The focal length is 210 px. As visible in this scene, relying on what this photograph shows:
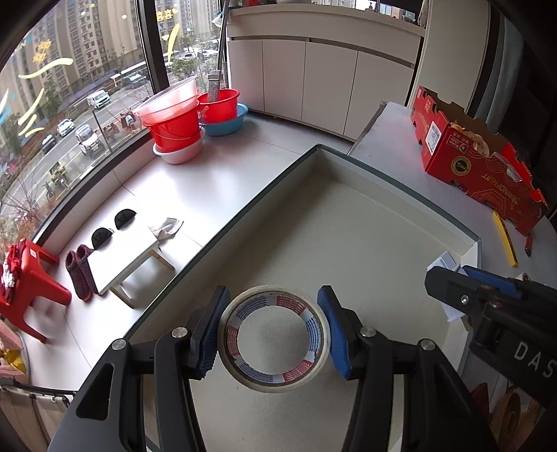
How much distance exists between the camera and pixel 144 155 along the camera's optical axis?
1092 millimetres

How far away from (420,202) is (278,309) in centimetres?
16.6

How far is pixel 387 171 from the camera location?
0.791 ft

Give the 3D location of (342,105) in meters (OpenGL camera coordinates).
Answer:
(0.380, 0.729, -0.975)

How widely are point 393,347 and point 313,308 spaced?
0.136 feet

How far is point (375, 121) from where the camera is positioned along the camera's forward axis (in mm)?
331

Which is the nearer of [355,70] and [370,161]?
[370,161]

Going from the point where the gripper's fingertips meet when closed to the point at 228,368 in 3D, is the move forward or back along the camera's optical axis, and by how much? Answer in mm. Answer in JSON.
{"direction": "back", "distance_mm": 50}

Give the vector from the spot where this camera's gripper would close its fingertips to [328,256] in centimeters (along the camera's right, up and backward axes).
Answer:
(4.5, 2.0, -4.0)

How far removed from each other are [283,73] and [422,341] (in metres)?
1.372

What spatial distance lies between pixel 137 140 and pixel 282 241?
1.296m

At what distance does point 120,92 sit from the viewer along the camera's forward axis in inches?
30.32

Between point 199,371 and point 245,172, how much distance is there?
3.457 feet

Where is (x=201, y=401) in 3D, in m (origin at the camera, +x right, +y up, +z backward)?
(-0.049, -0.112, -0.108)

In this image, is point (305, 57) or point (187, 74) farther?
point (187, 74)

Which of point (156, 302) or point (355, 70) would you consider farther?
point (355, 70)

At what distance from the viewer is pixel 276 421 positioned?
0.102 m

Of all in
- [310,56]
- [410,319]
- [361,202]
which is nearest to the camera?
[410,319]

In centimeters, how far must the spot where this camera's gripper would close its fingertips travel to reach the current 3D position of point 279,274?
3.2

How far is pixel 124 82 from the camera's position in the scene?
2.470 feet

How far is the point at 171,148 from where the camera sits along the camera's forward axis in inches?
39.48

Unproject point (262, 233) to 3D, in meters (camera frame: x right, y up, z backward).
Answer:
(-0.009, 0.003, -0.182)

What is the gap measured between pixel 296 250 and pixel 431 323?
0.136m

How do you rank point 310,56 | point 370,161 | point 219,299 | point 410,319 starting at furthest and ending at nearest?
point 310,56 > point 370,161 > point 410,319 > point 219,299

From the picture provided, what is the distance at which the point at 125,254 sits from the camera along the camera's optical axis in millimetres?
566

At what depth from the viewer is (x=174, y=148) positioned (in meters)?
1.009

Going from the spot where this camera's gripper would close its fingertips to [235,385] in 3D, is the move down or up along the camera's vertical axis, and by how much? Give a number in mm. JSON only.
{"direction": "down", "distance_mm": 63}
